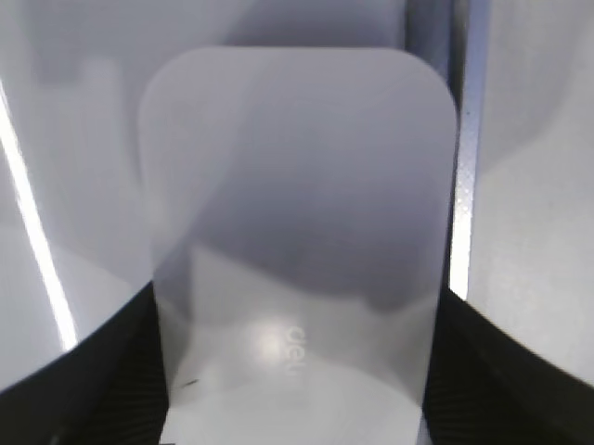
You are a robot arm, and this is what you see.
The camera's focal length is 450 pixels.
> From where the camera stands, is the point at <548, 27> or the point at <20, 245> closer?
point at <548, 27>
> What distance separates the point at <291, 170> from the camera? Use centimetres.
9
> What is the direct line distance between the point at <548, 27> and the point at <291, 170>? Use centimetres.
8
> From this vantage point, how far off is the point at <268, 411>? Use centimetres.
11
